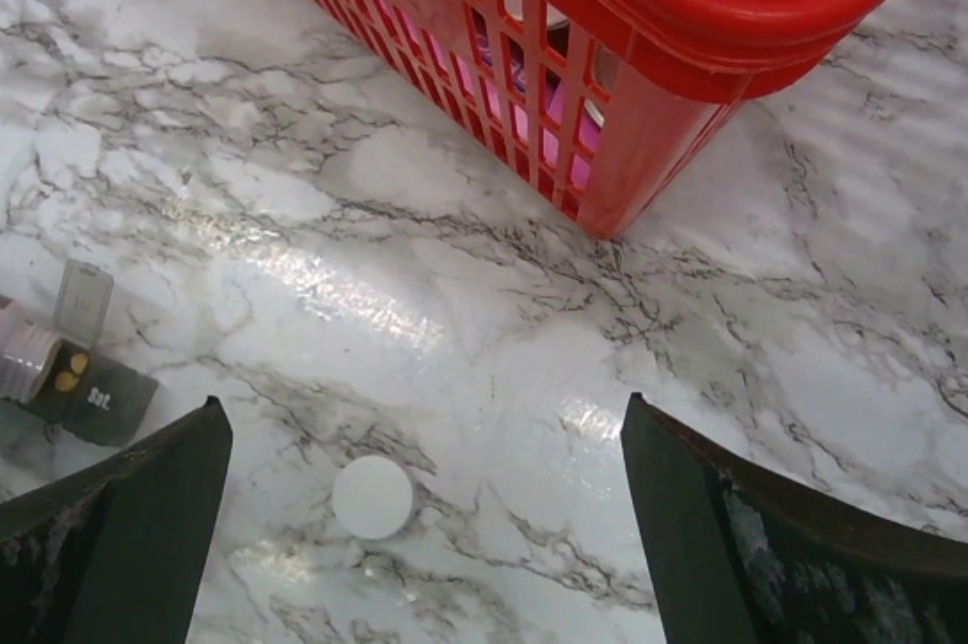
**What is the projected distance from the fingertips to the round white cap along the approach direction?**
Looks like 7.0 centimetres.

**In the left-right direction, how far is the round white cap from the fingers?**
About 3.0 centimetres left, I think.

